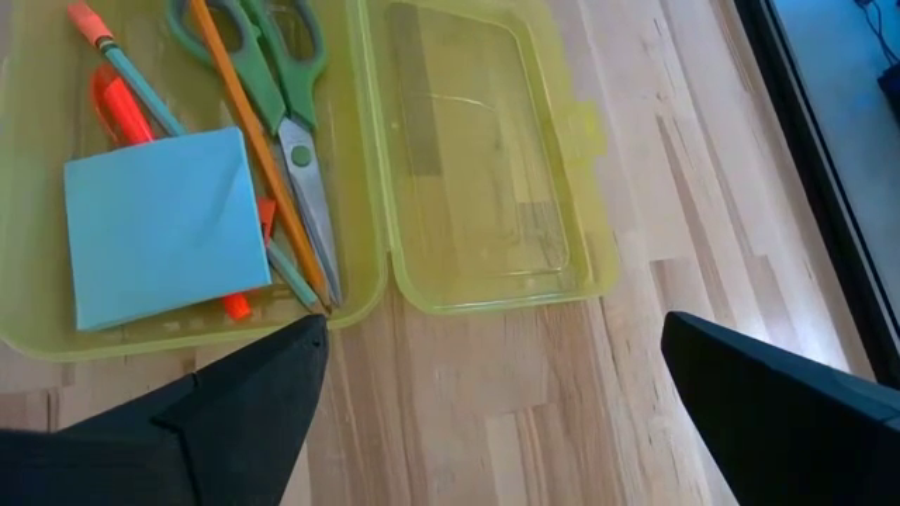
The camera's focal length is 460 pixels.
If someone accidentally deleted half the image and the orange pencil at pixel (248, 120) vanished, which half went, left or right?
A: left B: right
A
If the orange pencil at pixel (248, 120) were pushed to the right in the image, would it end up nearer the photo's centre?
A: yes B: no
A
